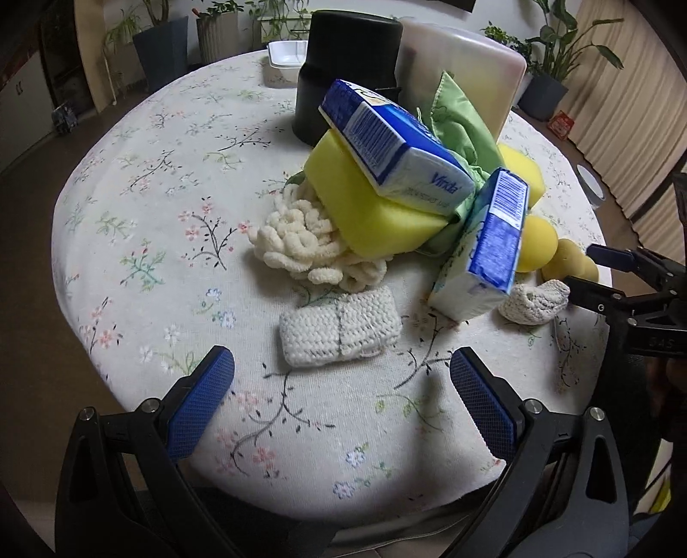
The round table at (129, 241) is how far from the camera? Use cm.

It's roughly 13.6 centimeters from the lens.

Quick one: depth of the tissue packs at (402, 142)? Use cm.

Somewhere near 8.0 centimeters.

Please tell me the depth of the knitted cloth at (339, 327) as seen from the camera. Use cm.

Approximately 10.8 centimeters.

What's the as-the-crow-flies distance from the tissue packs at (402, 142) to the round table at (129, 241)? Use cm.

They're about 17.5 centimeters apart.

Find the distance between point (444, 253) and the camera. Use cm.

About 16.1 centimeters.

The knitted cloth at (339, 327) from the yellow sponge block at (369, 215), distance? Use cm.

approx 4.7 centimeters

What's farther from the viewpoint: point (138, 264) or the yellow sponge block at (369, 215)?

point (138, 264)

